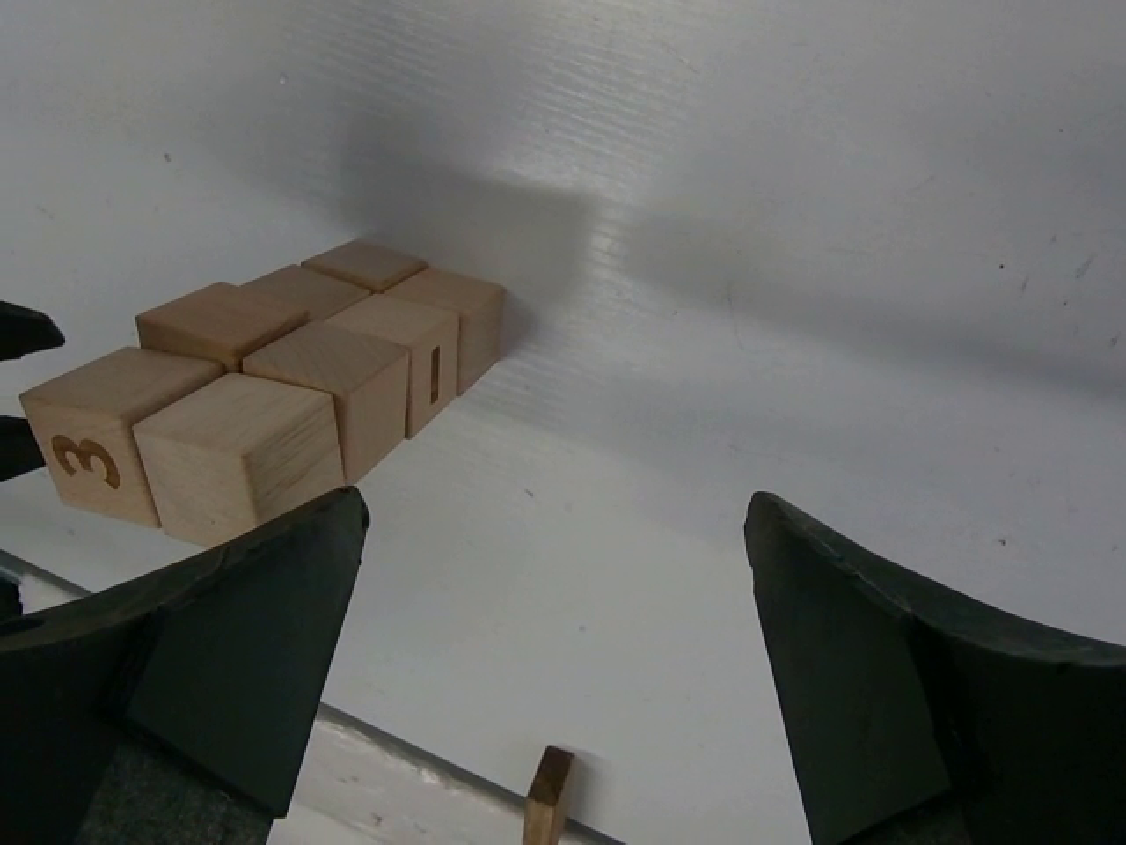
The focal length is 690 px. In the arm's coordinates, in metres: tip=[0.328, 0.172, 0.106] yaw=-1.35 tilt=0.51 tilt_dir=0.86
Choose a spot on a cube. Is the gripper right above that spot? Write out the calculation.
Cube: pixel (479, 300)
Going straight down, the gripper lands at: (654, 351)
Gap right in the image ~ -0.054 m
Gap up in the image ~ 0.017 m
Image right, in the arm's axes = (cos(yaw), sin(yaw)) = (cos(-1.35), sin(-1.35)) = (0.219, -0.976)
Image up, in the arm's axes = (-sin(yaw), cos(yaw)) = (0.976, 0.219)
Move = gap right * image right + gap up * image up = -0.054 * (0.219, -0.976) + 0.017 * (0.976, 0.219) = (0.005, 0.056) m
Target = tip + move = (0.328, 0.172) + (0.005, 0.056) = (0.333, 0.228) m
Distance to move = sqrt(0.005**2 + 0.056**2) = 0.056 m
Lined up (within 0.02 m)? 0.056 >= 0.02, so no
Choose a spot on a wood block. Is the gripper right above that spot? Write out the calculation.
Wood block: pixel (83, 414)
Going straight down, the gripper lands at: (654, 351)
Gap right in the image ~ -0.096 m
Gap up in the image ~ 0.020 m (measured in the arm's xy plane; from this camera angle, the point appears below the landing spot)
Image right, in the arm's axes = (cos(yaw), sin(yaw)) = (cos(-1.35), sin(-1.35)) = (0.219, -0.976)
Image up, in the arm's axes = (-sin(yaw), cos(yaw)) = (0.976, 0.219)
Move = gap right * image right + gap up * image up = -0.096 * (0.219, -0.976) + 0.020 * (0.976, 0.219) = (-0.002, 0.098) m
Target = tip + move = (0.328, 0.172) + (-0.002, 0.098) = (0.326, 0.270) m
Distance to move = sqrt((-0.002)**2 + 0.098**2) = 0.098 m
Lined up (within 0.02 m)? 0.098 >= 0.02, so no
